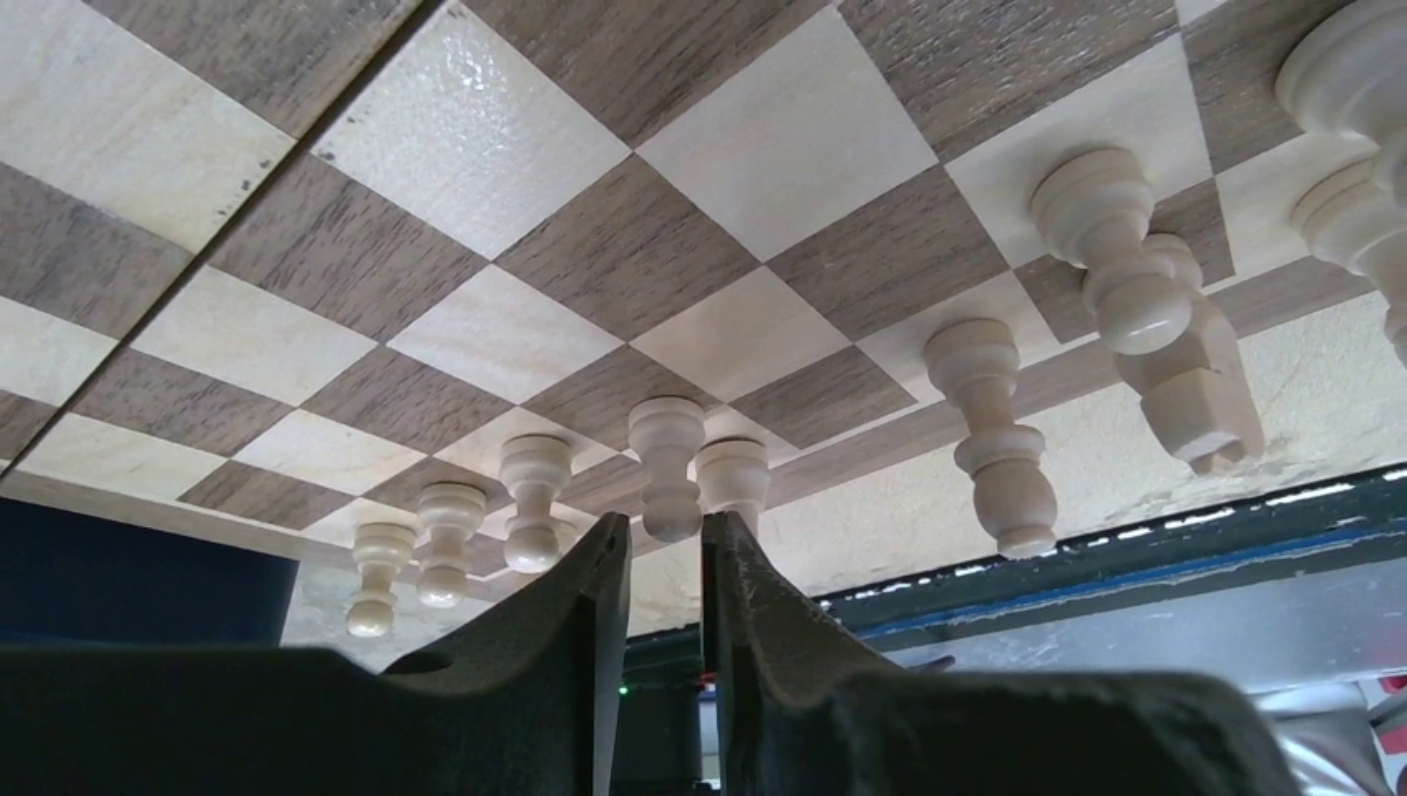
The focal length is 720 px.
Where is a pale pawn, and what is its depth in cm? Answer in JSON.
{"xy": [1092, 203], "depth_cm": 9.8}
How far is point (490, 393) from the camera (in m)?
0.141
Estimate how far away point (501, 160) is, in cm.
9.4
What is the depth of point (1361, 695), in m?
0.856
